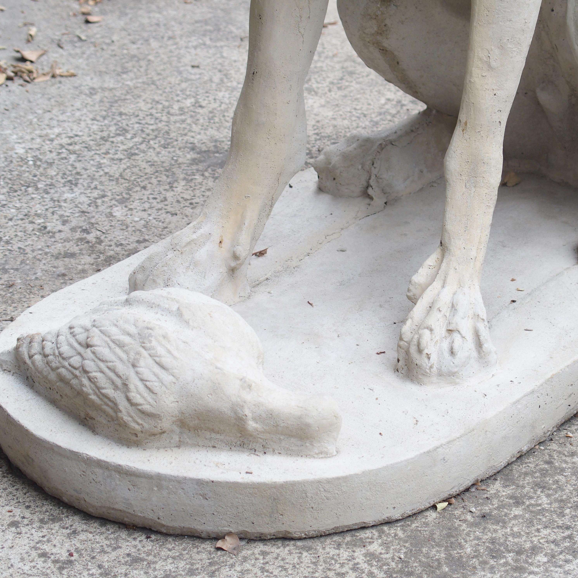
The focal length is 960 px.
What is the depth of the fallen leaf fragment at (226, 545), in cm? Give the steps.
Edge pixels: (215, 545), (239, 545)
Actual size ~ 5.0 cm
Size in pixels = 239 - 215 = 24 px
Depth = focal length * actual size / size in pixels = 960 * 5.0 / 24 = 200.0 cm
